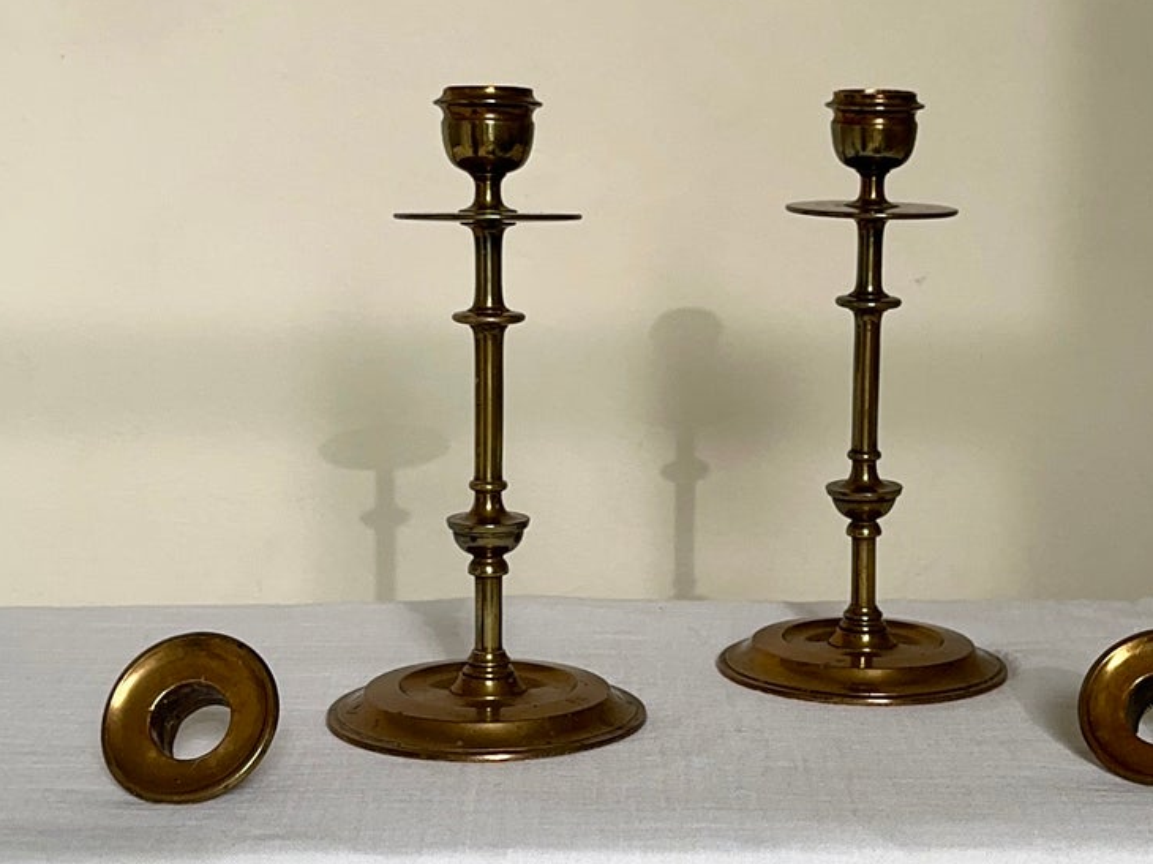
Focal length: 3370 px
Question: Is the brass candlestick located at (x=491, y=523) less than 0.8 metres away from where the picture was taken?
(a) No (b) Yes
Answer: a

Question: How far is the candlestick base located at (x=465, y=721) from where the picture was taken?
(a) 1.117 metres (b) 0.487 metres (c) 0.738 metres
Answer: a

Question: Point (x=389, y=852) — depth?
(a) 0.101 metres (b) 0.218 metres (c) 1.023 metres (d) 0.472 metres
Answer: c

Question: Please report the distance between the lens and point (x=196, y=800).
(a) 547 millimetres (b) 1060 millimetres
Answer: b

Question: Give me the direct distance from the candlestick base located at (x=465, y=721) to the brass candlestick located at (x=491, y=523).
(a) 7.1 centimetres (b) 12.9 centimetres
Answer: a

